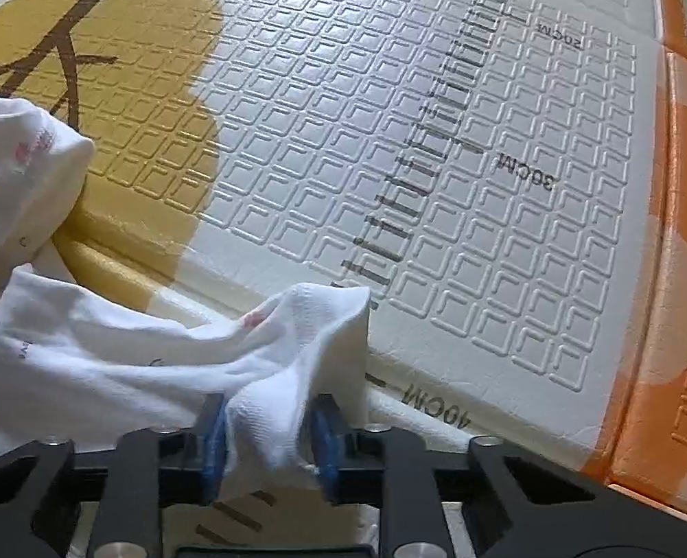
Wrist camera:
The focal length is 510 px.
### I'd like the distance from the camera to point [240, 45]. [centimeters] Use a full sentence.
Along the camera's viewing axis, point [240, 45] is 24.9 cm out.

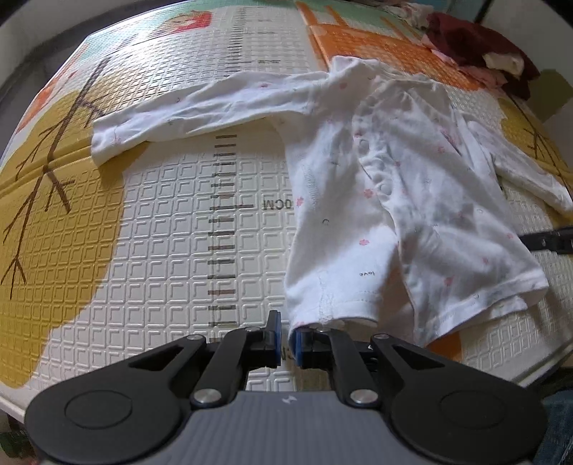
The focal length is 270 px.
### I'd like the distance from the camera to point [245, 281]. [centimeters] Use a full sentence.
Along the camera's viewing axis, point [245, 281] is 17.7 cm out.

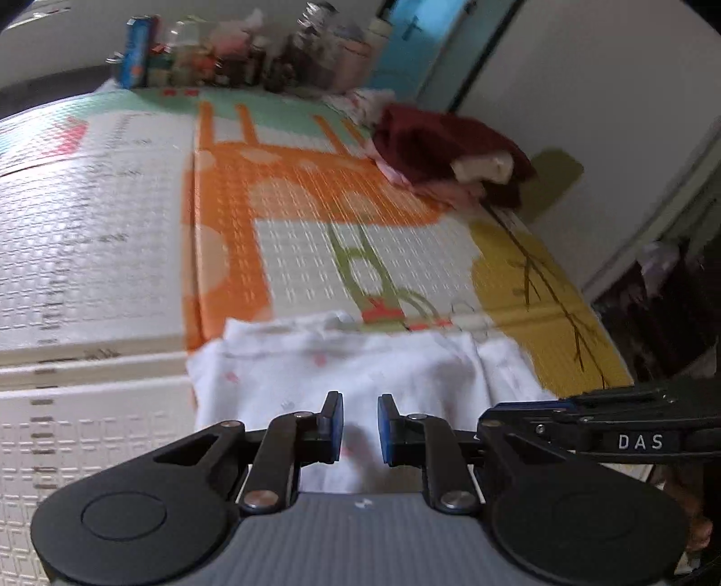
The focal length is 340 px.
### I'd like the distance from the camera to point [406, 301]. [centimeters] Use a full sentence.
Along the camera's viewing axis, point [406, 301] is 31.9 cm out.

